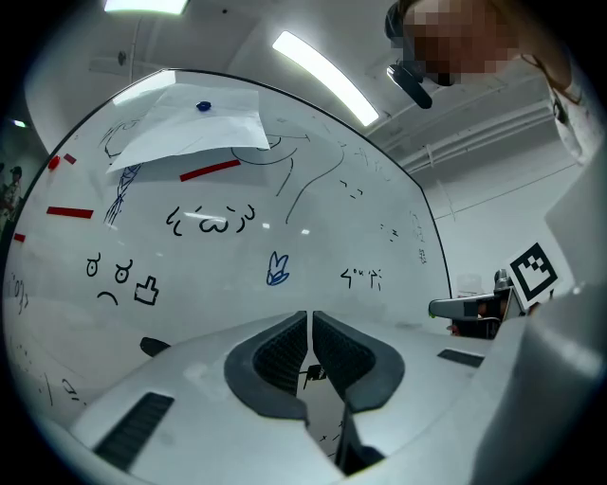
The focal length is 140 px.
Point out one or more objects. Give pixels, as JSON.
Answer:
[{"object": "blue magnet", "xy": [203, 106]}, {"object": "paper sheet", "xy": [189, 128]}]

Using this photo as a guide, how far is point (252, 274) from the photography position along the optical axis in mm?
139

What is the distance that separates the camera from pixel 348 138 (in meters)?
0.366

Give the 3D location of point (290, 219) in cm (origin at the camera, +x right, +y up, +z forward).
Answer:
(-1.8, 3.0, 18.2)

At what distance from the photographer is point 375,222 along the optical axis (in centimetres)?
26.9

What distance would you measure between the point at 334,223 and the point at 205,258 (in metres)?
0.175

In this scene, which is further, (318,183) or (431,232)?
(431,232)

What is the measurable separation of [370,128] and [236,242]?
6.684 ft

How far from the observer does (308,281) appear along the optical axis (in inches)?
6.46

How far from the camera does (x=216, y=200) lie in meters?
0.145

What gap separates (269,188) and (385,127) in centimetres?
264.4

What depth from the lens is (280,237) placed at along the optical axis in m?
0.167

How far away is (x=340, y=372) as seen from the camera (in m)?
0.070

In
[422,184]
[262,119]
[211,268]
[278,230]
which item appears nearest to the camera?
[211,268]

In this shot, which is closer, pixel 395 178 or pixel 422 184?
pixel 395 178

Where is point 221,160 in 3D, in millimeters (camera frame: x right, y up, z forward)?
(-113, 111, 162)

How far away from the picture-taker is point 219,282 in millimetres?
122

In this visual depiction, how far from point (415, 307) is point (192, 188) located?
441 millimetres
